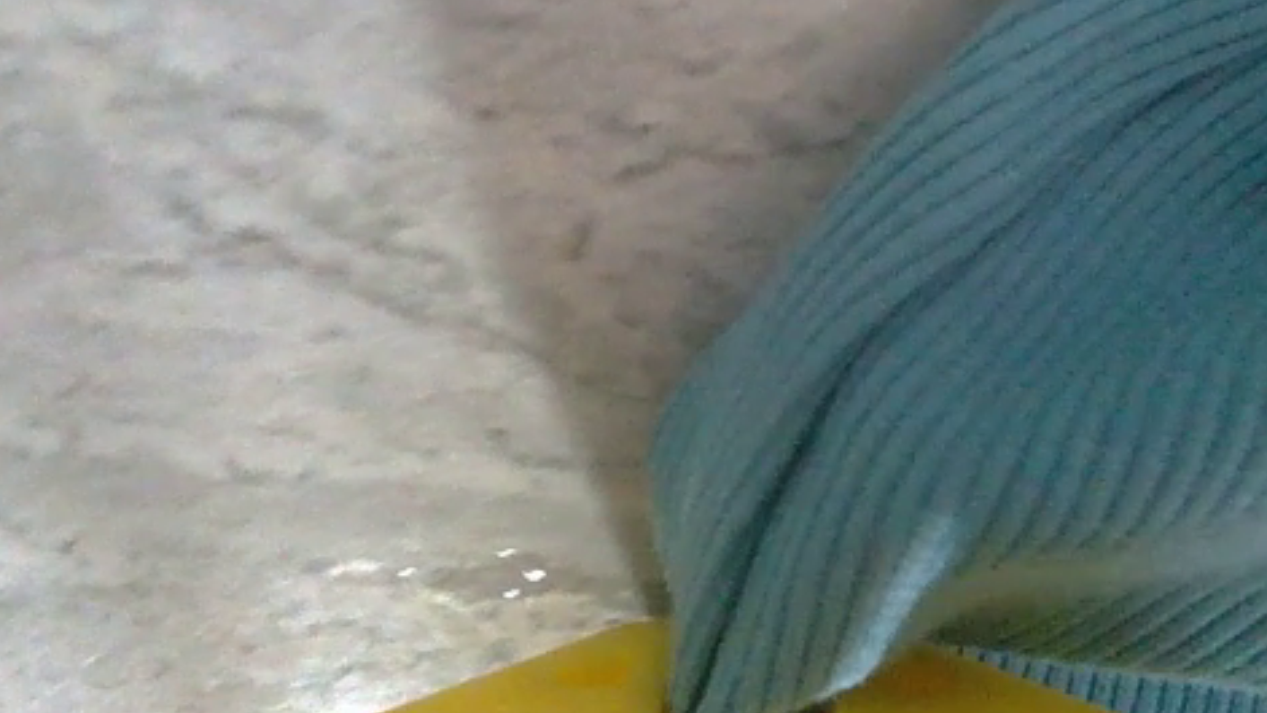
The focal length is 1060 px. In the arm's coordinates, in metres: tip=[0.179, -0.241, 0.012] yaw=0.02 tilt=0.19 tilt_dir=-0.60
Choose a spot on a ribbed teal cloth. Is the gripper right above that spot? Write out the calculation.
Ribbed teal cloth: at (1158, 386)
Going straight down, the gripper lands at: (746, 678)
Error right in the picture: about 0.026 m
Error up in the picture: about 0.035 m
Picture right, in the arm's axes = (cos(yaw), sin(yaw)) = (cos(0.02), sin(0.02)) = (1.000, 0.020)
Picture up, in the arm's axes = (-sin(yaw), cos(yaw)) = (-0.020, 1.000)
Move = error right * picture right + error up * picture up = 0.026 * (1.000, 0.020) + 0.035 * (-0.020, 1.000) = (0.025, 0.036) m
New position = tip + move = (0.179, -0.241) + (0.025, 0.036) = (0.204, -0.205) m
Length of the move = sqrt(0.025^2 + 0.036^2) = 0.044 m
Lined up (within 0.02 m)? 0.044 >= 0.02, so no
